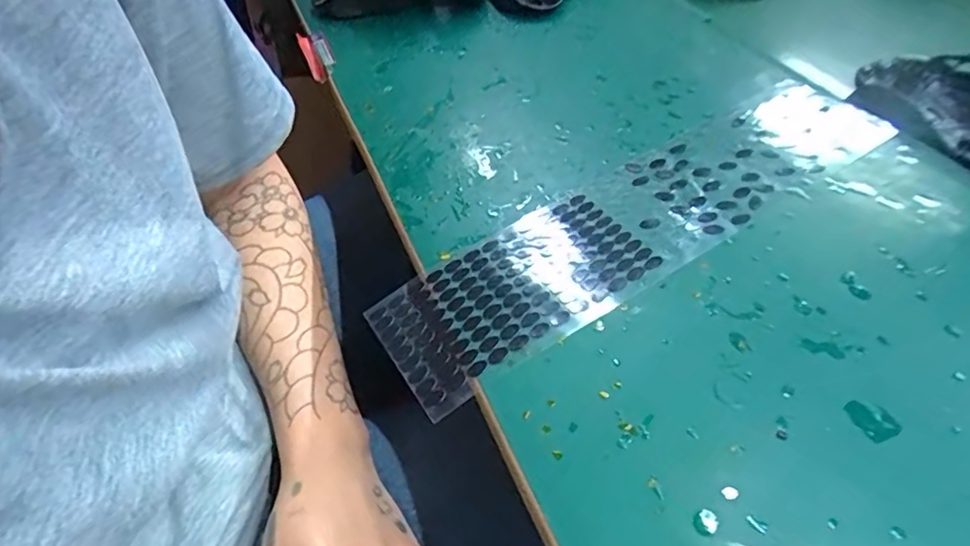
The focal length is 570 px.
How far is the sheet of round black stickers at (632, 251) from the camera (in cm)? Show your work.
Edge pixels: (396, 367), (833, 97)
True size ≈ 30.1 cm
Size in the image = √((833 - 396)² + (367 - 97)²) = 514 px
Distance = focal length × true size / size in the image = 570 × 30.1 / 514 = 33.4 cm
